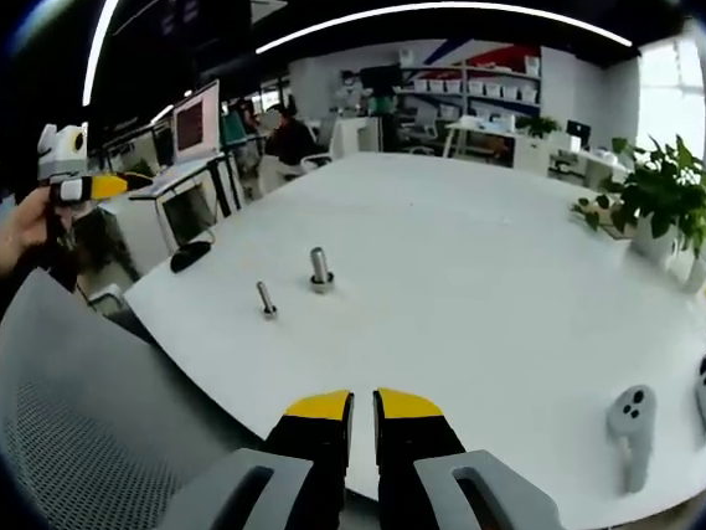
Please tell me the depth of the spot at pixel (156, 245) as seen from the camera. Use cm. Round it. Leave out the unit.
166
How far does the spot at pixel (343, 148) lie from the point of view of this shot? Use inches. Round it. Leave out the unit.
139
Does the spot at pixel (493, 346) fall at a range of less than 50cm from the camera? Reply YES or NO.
YES
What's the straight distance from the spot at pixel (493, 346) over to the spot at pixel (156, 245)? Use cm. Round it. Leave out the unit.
223
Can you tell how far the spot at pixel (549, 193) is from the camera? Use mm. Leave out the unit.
703
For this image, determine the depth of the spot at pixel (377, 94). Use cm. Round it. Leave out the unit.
360
